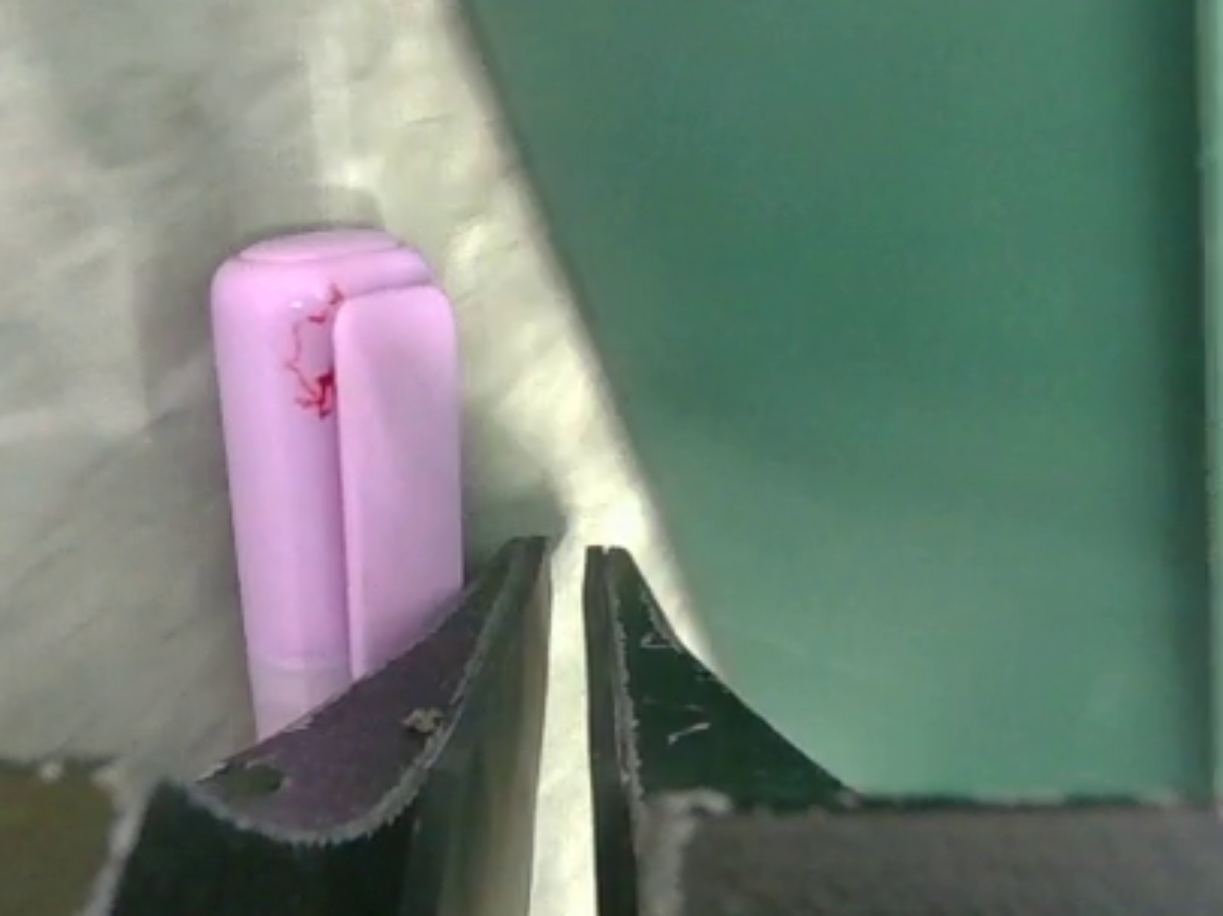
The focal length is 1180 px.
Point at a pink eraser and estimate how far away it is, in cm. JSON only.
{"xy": [329, 468], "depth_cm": 11.3}
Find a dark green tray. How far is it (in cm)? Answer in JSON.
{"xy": [917, 209], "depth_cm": 10.3}
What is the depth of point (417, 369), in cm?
11.7
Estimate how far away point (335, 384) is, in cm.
11.1
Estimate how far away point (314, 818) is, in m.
0.07
